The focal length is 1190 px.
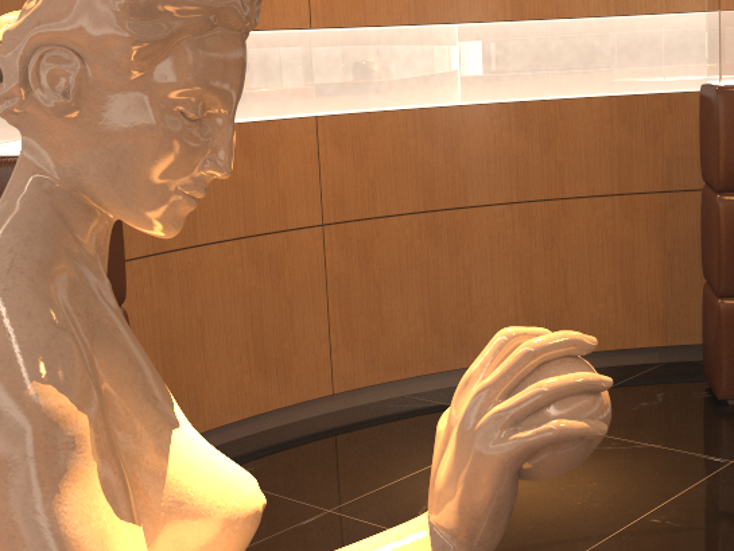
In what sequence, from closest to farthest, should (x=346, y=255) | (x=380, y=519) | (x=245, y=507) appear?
(x=245, y=507) → (x=380, y=519) → (x=346, y=255)

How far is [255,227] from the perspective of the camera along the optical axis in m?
5.44

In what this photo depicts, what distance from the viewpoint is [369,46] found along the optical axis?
18.7 ft

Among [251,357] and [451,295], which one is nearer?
[251,357]

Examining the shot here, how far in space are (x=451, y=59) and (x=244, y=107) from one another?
1.16 meters

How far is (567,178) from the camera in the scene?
20.2ft

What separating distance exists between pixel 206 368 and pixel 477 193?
65.9 inches

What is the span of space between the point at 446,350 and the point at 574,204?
1015 mm

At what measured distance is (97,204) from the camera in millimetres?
974

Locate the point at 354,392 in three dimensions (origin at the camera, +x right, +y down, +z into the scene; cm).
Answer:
(-6, 58, 595)

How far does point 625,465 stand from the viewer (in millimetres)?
4901

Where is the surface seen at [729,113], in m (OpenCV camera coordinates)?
(1.63, -0.73, 5.32)

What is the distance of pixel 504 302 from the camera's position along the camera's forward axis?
20.3 ft

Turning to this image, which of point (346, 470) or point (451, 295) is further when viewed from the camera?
point (451, 295)

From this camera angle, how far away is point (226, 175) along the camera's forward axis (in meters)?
0.97

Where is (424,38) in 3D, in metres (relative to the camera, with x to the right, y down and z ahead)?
(0.28, -1.16, 5.81)

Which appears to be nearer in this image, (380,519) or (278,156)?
(380,519)

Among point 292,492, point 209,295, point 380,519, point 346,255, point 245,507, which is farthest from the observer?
point 346,255

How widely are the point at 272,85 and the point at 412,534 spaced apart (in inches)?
185

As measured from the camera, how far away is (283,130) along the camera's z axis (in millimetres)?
5481

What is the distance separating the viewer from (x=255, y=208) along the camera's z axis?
542 cm

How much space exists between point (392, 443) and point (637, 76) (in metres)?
2.32

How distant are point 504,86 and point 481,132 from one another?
26cm
